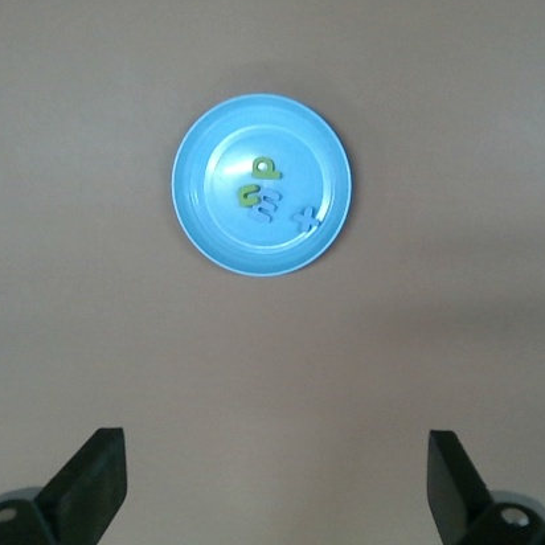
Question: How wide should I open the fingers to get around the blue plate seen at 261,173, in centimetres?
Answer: 20.0 centimetres

